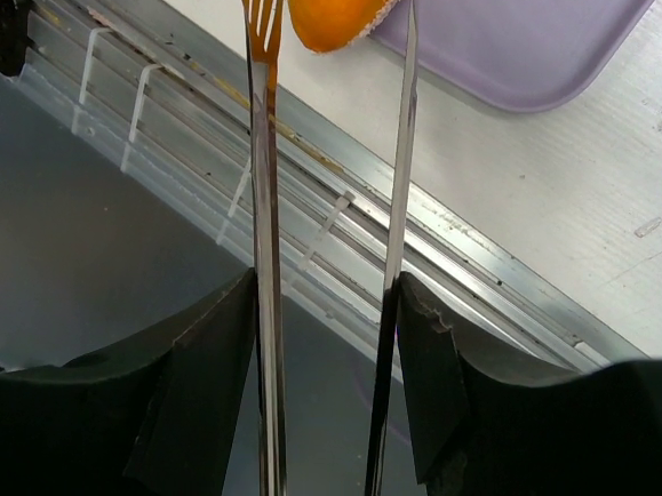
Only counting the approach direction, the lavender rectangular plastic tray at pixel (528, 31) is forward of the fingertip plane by 5.1 inches.
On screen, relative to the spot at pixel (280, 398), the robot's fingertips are higher.
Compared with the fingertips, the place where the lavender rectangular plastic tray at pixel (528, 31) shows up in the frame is higher.
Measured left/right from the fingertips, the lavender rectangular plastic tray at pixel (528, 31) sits 3.7 inches right.
